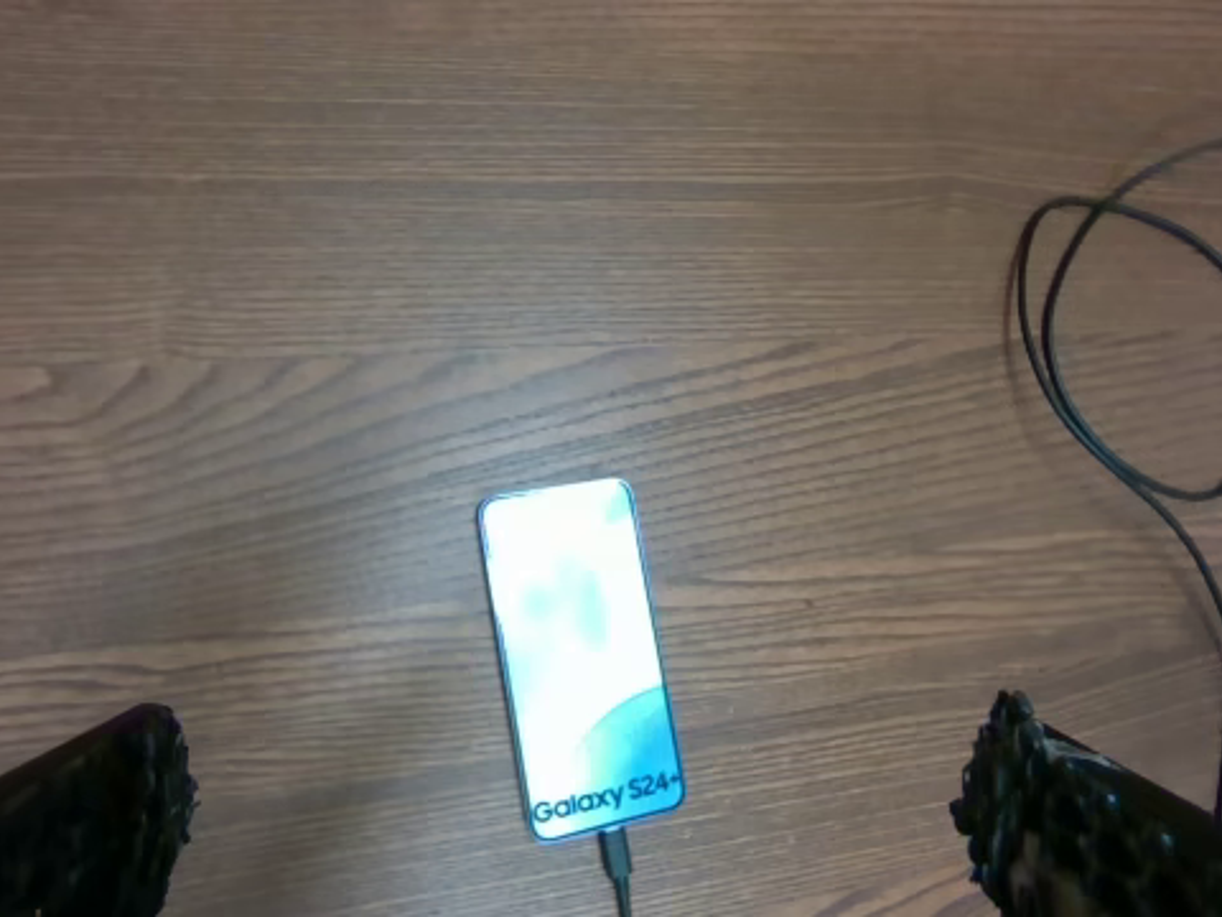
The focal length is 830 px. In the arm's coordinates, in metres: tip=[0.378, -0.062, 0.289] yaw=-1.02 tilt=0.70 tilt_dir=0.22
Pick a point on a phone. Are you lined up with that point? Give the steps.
Phone: at (571, 597)
Going straight down, the gripper lands at: (415, 660)
Offset right in the picture ≈ 0.070 m
Offset up in the picture ≈ 0.030 m
Picture right, in the arm's axes = (cos(yaw), sin(yaw)) = (cos(-1.02), sin(-1.02)) = (0.523, -0.852)
Picture up, in the arm's axes = (-sin(yaw), cos(yaw)) = (0.852, 0.523)
Move = offset right · picture right + offset up · picture up = 0.070 · (0.523, -0.852) + 0.030 · (0.852, 0.523) = (0.062, -0.044) m
Target = tip + move = (0.378, -0.062) + (0.062, -0.044) = (0.440, -0.106) m
Length of the move = √(0.062² + (-0.044)²) = 0.076 m
Lined up (within 0.02 m)? 0.076 ≥ 0.02, so no
